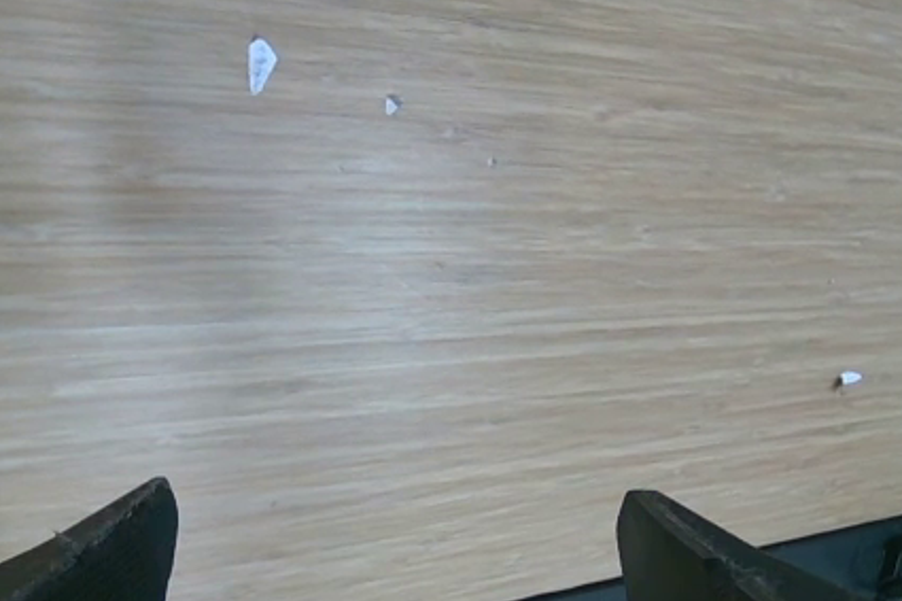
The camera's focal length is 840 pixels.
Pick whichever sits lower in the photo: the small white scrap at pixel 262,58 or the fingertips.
the fingertips
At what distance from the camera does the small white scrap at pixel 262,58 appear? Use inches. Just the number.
10.4
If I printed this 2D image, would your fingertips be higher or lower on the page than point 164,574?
higher
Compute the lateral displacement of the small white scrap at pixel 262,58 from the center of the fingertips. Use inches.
1.8 to the left
